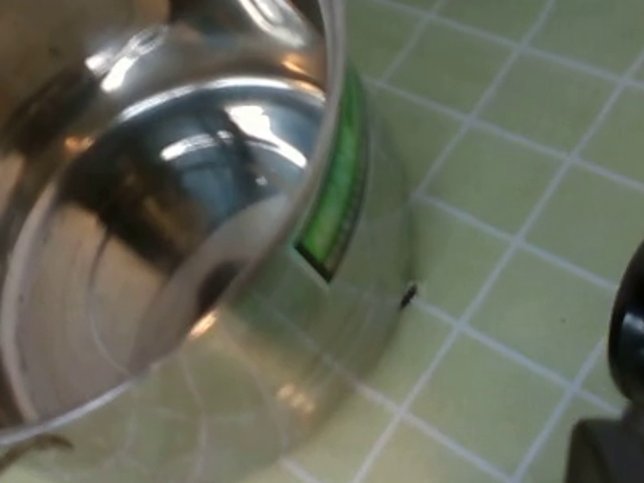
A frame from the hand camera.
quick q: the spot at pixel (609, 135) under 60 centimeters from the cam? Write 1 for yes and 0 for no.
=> 1
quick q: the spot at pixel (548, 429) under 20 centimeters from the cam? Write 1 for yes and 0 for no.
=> 0
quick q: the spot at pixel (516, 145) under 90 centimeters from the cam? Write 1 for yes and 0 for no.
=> 1
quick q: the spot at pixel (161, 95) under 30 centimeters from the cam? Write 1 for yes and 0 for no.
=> 0
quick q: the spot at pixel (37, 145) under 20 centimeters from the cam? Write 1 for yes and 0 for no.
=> 0
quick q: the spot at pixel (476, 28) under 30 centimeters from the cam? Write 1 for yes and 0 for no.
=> 0
